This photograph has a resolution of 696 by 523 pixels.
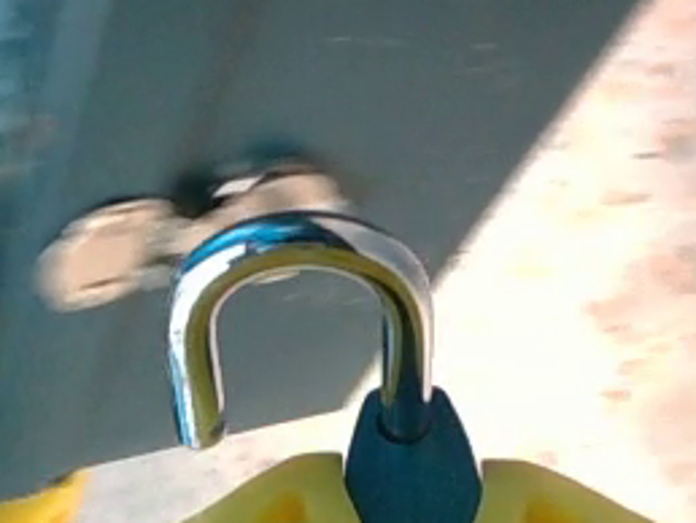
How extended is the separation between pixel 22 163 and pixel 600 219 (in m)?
0.077

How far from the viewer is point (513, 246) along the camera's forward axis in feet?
0.541

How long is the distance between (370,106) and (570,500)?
5.8 cm

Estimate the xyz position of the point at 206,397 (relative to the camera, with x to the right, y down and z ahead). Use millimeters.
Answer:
(-13, 12, 101)

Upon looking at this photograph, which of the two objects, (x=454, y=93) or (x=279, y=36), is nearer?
(x=279, y=36)

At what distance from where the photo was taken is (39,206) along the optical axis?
4.81 inches

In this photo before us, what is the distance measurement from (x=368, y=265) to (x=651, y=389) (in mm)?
71

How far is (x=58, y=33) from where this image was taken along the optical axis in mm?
104

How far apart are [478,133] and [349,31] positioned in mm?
34

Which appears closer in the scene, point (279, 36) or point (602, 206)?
point (279, 36)

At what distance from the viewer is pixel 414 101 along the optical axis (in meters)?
0.130

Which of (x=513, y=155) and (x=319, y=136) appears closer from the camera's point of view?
(x=319, y=136)

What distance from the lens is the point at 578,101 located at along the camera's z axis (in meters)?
0.147

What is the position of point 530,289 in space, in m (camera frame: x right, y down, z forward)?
(0.028, 0.004, 0.163)

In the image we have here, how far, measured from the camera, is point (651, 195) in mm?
138

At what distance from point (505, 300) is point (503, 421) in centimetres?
2.0

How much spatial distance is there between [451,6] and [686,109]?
0.117ft

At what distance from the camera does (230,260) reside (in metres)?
0.087

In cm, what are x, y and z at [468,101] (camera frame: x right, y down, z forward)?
(1.5, -2.1, 13.4)

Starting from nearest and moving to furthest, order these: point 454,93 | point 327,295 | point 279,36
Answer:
point 279,36, point 454,93, point 327,295

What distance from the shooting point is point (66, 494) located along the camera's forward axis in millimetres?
268

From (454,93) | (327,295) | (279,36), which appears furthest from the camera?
(327,295)

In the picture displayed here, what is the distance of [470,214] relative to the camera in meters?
0.161
